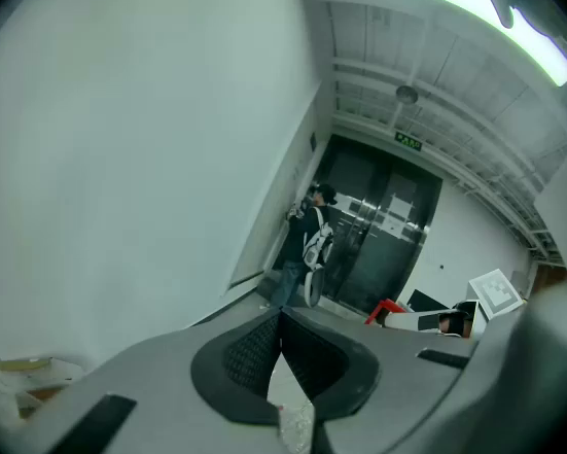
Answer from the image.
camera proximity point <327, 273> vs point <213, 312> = point <213, 312>
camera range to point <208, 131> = 1.8 ft
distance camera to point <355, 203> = 7.5 ft
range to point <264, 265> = 6.9 ft
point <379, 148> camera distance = 7.2 ft
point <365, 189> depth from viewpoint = 7.5 ft
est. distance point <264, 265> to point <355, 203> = 5.4 ft
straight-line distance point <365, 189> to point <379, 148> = 2.4 ft
